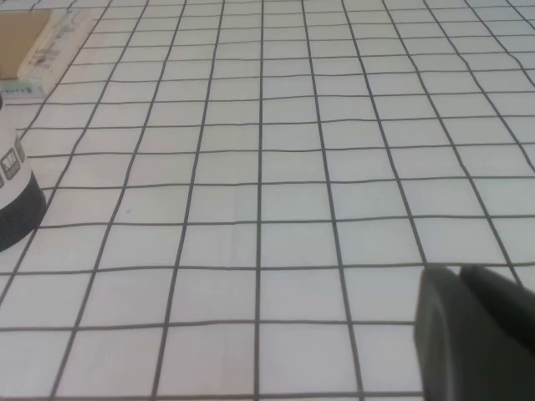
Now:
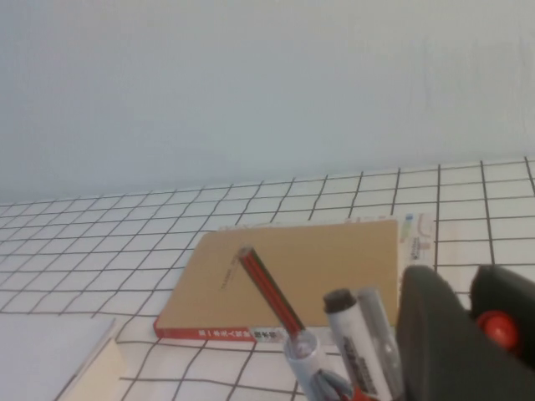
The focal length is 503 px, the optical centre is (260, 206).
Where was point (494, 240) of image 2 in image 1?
[135, 31]
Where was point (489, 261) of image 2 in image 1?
[124, 45]
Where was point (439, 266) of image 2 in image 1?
[83, 48]
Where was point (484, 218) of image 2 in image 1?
[137, 18]
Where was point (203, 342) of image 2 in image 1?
out of view
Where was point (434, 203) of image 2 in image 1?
[103, 7]
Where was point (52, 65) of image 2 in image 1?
out of view
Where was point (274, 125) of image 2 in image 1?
out of view
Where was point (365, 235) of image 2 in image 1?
[20, 20]
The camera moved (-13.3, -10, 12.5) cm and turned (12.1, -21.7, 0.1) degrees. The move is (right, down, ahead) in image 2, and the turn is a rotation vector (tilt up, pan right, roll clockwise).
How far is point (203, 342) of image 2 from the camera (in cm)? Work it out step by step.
Same point in image 1: out of view, so can't triangulate
Depth ≈ 45.2 cm
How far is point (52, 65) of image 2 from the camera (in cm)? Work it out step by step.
Same point in image 1: out of view, so can't triangulate
Depth ≈ 75.3 cm
